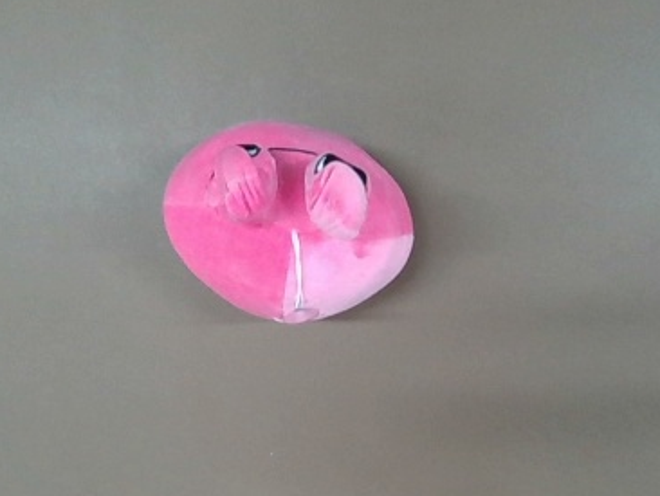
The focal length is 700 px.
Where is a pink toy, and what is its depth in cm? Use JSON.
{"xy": [285, 219], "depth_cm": 46.3}
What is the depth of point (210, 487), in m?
0.656
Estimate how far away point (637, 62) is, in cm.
57.5
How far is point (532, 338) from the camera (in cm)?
61.9
